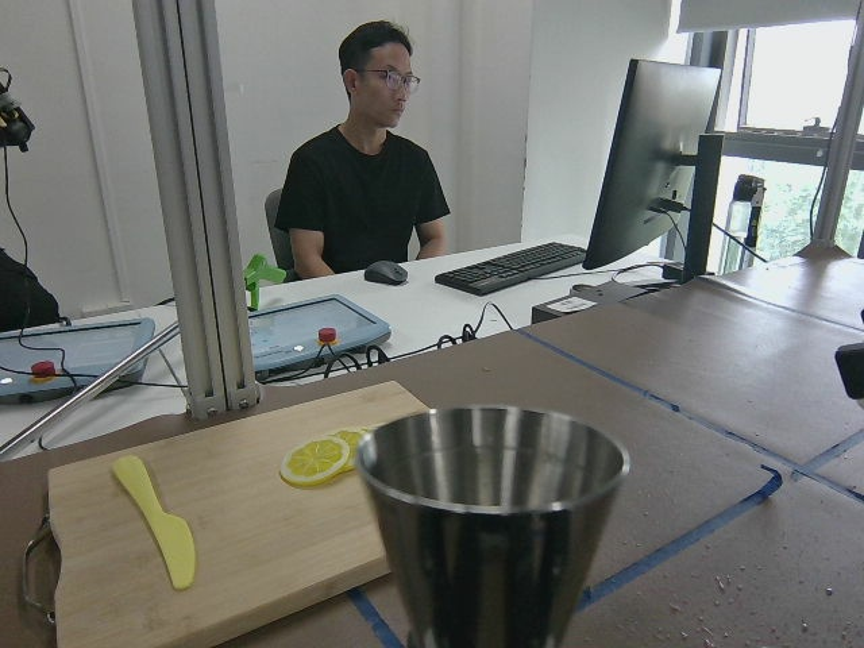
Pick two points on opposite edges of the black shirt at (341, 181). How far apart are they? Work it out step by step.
True size ≈ 40.1 cm
Opposite edges: (299, 149), (410, 234)
Size in the image = √((410 − 299)² + (234 − 149)²) = 140 px
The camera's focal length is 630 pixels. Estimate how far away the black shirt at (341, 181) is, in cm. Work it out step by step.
Distance from the camera = focal length × true size ÷ size in the image = 630 × 40.1 ÷ 140 = 180.4 cm
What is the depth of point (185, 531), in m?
0.449
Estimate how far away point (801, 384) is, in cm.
71.6
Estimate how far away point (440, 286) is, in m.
1.378
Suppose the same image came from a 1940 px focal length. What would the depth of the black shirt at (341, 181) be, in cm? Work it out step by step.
Distance from the camera = focal length × true size ÷ size in the image = 1940 × 40.1 ÷ 140 = 555.7 cm
